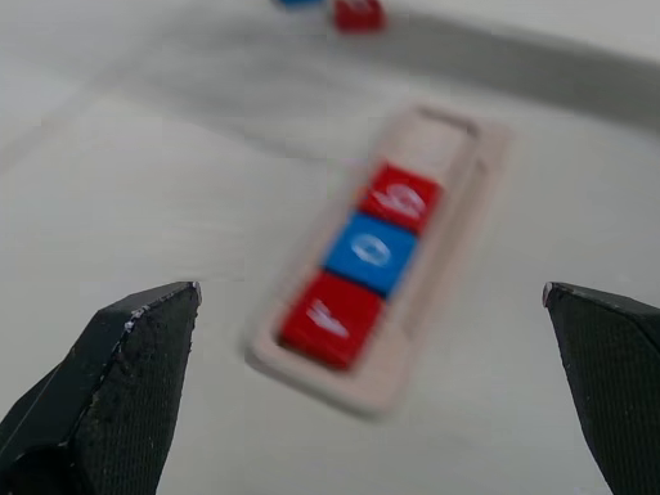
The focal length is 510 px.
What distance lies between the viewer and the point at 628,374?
7.5 cm

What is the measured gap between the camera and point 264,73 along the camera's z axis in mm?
288

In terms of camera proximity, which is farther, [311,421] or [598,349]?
[311,421]

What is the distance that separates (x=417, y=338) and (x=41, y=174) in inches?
7.17

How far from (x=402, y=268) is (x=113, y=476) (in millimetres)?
149

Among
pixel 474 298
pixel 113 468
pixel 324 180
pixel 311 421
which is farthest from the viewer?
pixel 324 180

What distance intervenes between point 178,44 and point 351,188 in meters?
0.15

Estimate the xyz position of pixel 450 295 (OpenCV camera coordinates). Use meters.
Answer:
(0.048, 0.019, 0.202)

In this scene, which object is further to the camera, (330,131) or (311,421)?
(330,131)

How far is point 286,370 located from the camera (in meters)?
0.18

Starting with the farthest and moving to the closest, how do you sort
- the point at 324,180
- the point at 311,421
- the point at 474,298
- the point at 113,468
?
the point at 324,180, the point at 474,298, the point at 311,421, the point at 113,468

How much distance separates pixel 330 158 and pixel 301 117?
35 millimetres

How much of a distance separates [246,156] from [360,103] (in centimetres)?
7.1

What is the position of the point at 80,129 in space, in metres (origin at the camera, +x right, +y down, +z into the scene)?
(-0.123, -0.059, 0.250)

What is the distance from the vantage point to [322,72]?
0.29 metres

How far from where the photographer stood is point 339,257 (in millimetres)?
202

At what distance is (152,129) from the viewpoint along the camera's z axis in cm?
25.6

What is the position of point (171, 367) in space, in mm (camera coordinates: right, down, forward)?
(-27, 21, 87)

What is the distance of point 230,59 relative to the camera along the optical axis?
29.3cm

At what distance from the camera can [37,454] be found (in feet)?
0.18

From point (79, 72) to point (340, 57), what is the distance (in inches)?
5.73

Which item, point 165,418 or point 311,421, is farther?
point 311,421

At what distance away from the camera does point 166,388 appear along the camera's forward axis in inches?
3.30
